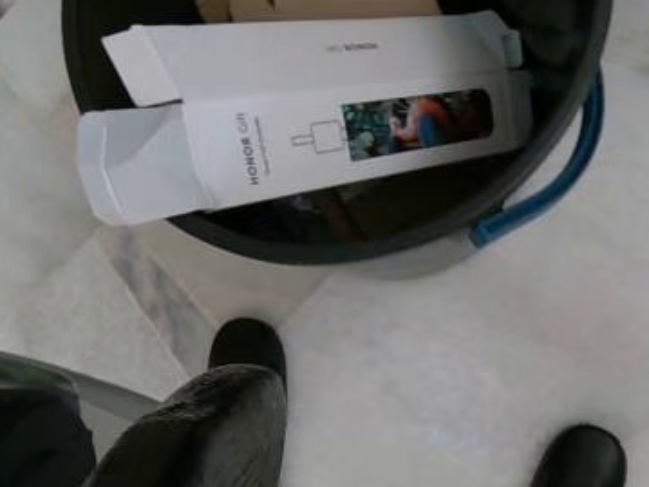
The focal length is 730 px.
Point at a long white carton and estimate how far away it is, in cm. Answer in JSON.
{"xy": [308, 109], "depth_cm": 42.4}
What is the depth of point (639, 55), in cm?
61.6
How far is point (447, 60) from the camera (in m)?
0.488
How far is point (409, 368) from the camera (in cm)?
63.6
